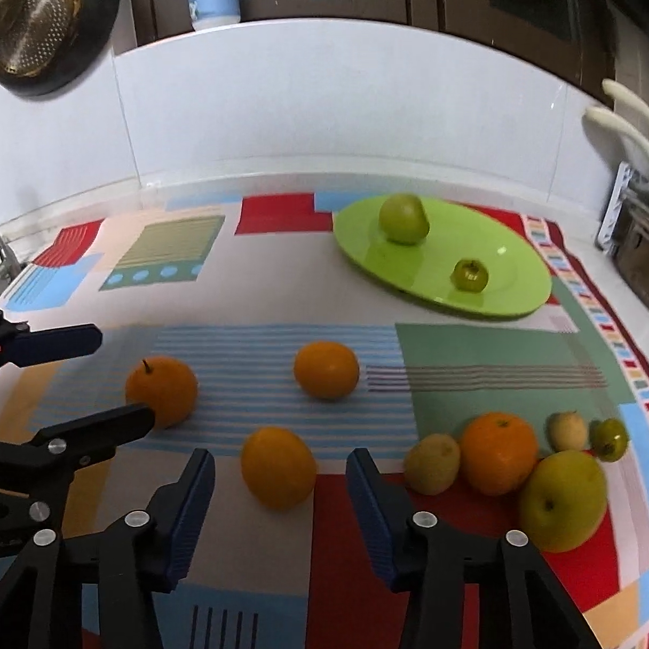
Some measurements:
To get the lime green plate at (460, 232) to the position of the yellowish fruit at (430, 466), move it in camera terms 5.2 inches to the left, 7.5 inches down and 6.7 inches back.
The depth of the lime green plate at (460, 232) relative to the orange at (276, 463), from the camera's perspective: farther.
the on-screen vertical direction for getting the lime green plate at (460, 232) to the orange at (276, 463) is down
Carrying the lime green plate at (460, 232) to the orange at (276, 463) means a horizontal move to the left in the frame.
